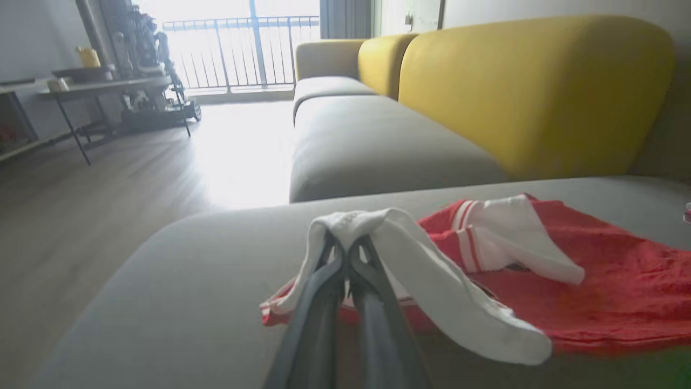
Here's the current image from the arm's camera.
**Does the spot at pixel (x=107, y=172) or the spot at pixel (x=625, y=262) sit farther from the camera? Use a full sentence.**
Between the spot at pixel (x=107, y=172) and the spot at pixel (x=625, y=262), the greater distance from the camera belongs to the spot at pixel (x=107, y=172).

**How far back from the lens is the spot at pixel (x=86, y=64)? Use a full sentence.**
The spot at pixel (x=86, y=64) sits 2.16 meters from the camera.

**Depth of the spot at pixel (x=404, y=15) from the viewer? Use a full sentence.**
Measured from the camera, the spot at pixel (x=404, y=15) is 2.15 meters away.

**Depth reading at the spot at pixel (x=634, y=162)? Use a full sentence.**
The z-distance from the camera to the spot at pixel (x=634, y=162) is 0.67 meters.

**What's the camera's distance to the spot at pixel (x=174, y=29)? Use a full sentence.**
In camera coordinates, the spot at pixel (x=174, y=29) has a depth of 3.16 meters.

